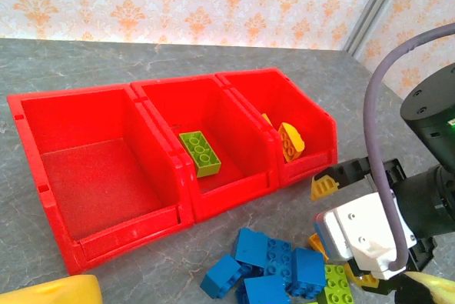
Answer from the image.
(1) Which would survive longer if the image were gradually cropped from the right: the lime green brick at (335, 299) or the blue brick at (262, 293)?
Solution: The blue brick.
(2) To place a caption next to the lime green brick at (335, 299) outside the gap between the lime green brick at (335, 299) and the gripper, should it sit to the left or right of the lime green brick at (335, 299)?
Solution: Right.
